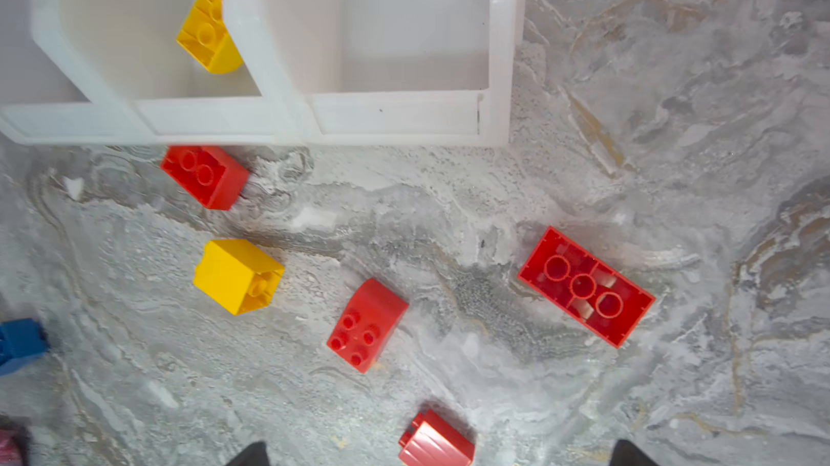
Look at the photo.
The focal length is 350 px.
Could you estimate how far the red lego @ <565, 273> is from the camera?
I'd say 189 mm.
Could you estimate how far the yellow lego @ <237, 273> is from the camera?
I'd say 223 mm.
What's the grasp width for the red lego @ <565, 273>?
32 mm
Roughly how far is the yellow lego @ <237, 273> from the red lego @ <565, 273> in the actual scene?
Estimated: 202 mm.
